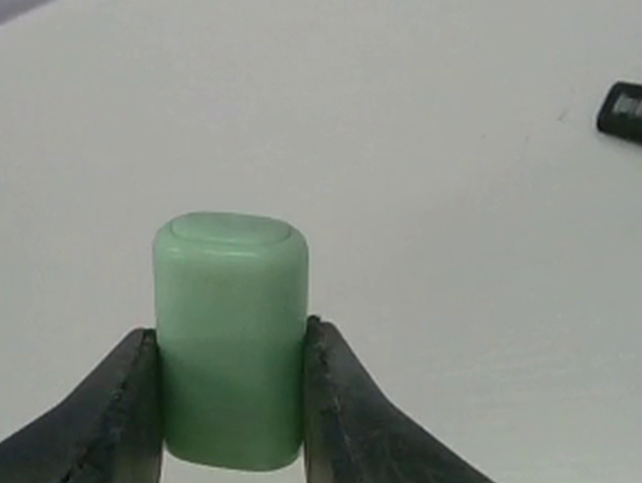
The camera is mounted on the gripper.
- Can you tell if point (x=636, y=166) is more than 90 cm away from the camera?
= No.
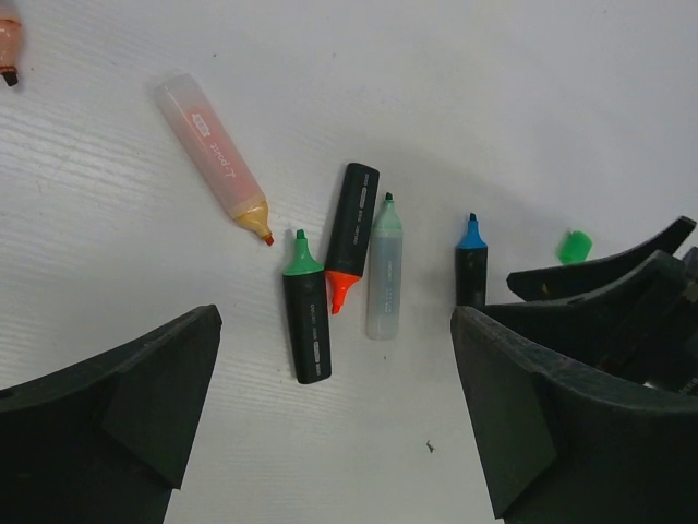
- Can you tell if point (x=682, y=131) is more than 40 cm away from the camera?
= Yes.
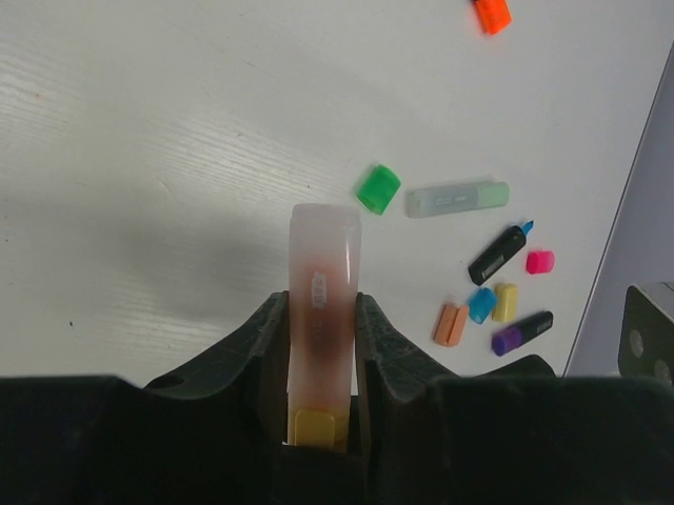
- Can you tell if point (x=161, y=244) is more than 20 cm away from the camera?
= Yes.
